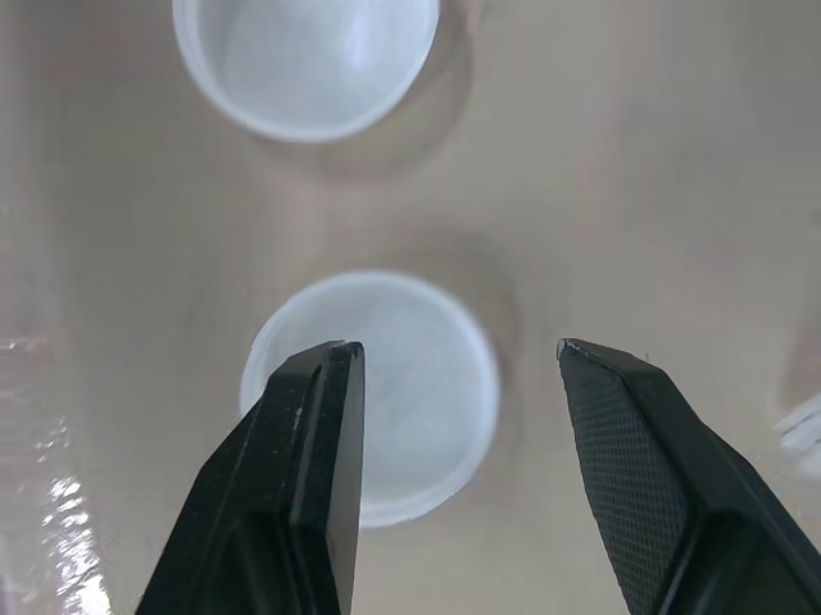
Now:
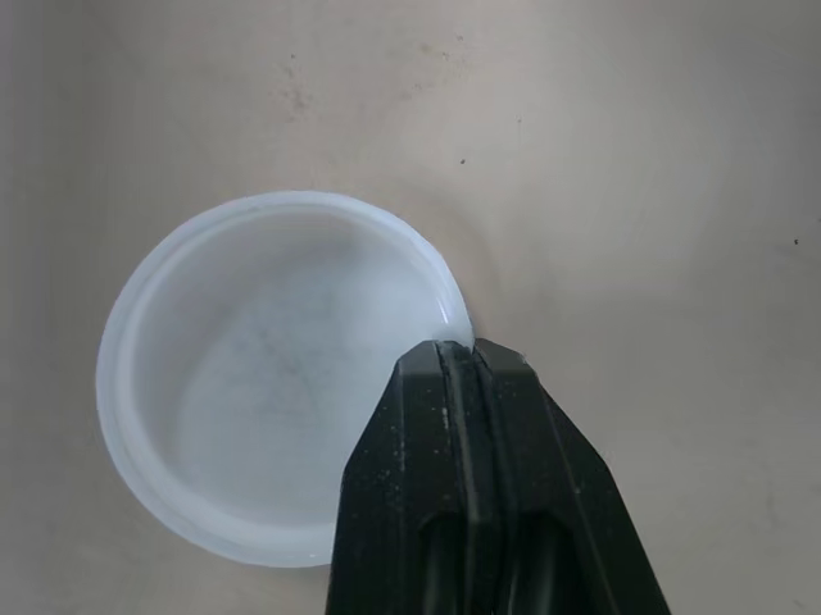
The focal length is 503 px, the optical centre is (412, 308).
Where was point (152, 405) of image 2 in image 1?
[211, 32]
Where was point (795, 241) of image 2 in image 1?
out of view
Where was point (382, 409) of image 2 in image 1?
on the gripper
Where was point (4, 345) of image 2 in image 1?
[98, 31]
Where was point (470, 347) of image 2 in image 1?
on the gripper
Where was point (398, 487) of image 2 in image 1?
on the gripper
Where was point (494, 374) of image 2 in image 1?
on the gripper
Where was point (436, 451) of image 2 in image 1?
on the gripper
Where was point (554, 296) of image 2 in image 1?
out of view
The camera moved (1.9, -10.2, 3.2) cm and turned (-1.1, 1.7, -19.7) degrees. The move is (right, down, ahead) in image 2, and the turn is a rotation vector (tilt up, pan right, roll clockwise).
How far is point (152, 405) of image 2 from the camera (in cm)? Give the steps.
Match in image 1: (211, 32)
Lens distortion: small
Corrected for the turn = (211, 32) rotated by (1.1, -1.7, 19.7) degrees = (301, -39)
Parallax in y = -39 - 405 = -444 px
Pixels from centre = -39 - 308 = -347 px
Depth = (focal length × move down - pixels from centre × move ahead) / parallax = (503 × (-10.2) - (-347) × 3.2) / (-444) = (-5130.6 - (-1110.4)) / (-444) = -4020.2 / (-444) = 9.1 cm
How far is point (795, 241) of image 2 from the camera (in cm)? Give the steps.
Match in image 1: out of view, so can't triangulate
Depth by eye ≈ 9.0 cm
